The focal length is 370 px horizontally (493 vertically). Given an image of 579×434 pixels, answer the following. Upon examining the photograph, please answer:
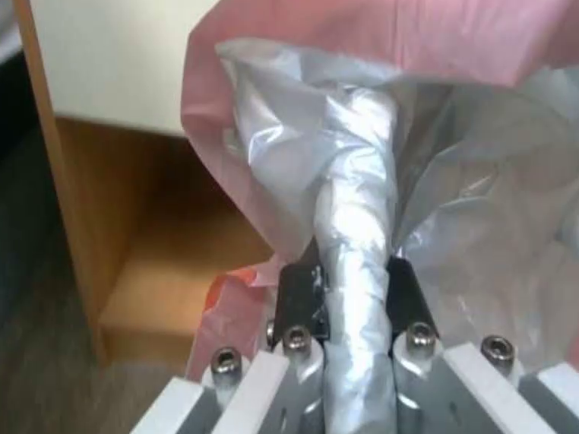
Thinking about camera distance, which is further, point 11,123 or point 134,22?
point 11,123

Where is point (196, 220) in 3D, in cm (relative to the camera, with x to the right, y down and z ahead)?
(-14.7, 0.5, 59.9)

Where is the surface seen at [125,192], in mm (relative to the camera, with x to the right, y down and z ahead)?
(-220, -24, 512)

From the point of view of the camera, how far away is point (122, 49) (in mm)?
306

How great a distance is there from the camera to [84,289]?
1.482ft

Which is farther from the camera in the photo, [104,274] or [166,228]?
[166,228]

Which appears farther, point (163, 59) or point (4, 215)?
point (4, 215)

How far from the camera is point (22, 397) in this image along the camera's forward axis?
0.47 m

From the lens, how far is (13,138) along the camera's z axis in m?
0.46

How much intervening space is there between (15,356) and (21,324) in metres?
0.03

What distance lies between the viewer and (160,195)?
2.051 ft

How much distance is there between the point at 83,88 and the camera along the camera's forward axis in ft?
1.06

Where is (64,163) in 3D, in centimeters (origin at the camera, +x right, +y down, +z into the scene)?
(-21.5, -3.8, 36.6)

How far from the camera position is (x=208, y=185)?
0.66m

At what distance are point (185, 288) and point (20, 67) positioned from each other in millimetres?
277

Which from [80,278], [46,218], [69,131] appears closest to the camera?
[69,131]

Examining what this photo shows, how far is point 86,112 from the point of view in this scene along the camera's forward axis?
0.33 m

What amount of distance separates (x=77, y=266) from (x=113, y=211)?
7.0 centimetres

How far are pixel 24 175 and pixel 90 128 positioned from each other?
158 millimetres

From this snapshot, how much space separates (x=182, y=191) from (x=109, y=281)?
181 mm

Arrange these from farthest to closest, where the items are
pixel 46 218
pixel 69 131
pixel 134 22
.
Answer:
pixel 46 218 → pixel 69 131 → pixel 134 22

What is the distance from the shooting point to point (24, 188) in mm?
496

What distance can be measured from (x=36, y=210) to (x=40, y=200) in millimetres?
12
